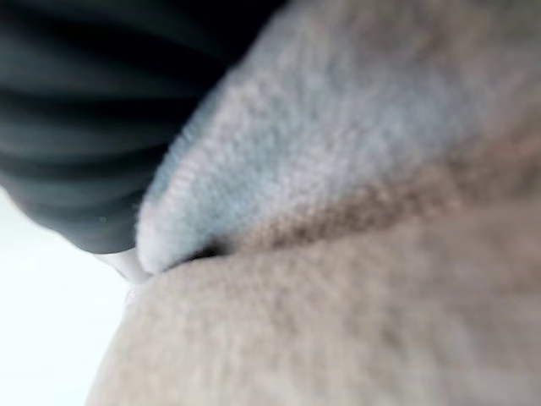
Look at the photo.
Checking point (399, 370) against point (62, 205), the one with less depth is point (399, 370).
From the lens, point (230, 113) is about 2 in away.
